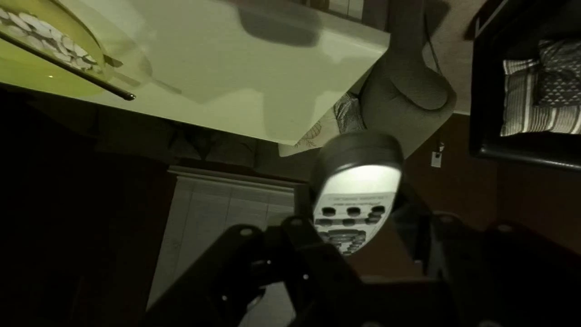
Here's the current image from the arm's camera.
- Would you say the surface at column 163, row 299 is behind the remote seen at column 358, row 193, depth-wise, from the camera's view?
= No.
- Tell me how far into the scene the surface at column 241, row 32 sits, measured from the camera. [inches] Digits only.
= 9.6
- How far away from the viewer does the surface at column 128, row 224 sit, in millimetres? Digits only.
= 2197
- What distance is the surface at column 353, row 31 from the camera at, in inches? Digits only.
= 9.3
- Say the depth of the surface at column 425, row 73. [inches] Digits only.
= 57.9
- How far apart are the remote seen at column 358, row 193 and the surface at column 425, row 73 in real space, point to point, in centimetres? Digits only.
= 150.0
